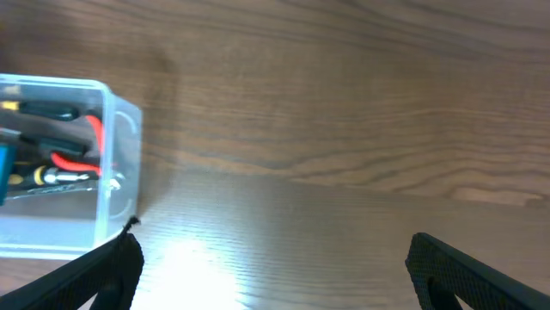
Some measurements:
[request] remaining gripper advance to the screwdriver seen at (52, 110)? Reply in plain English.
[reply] The screwdriver seen at (52, 110) is 27.9 cm ahead.
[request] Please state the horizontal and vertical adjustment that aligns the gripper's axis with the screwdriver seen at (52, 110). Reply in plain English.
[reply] Move the gripper 29.1 cm left and 2.8 cm down.
